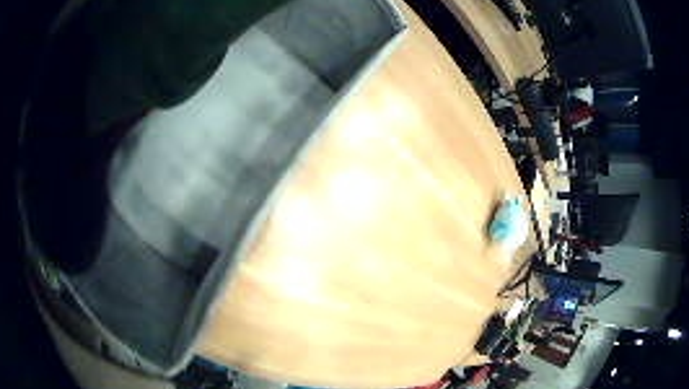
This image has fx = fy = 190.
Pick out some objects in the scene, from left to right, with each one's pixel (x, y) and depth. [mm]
teal object: [508, 226]; 403 mm
office chair: [529, 94]; 384 mm

